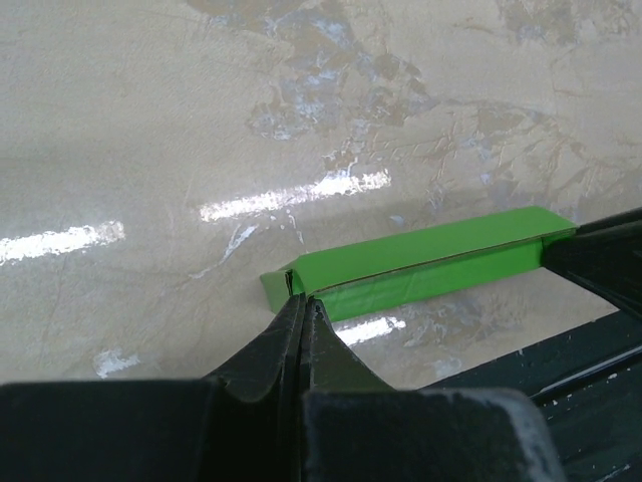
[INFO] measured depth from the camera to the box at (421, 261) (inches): 6.0
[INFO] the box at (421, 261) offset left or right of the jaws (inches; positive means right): 1.8
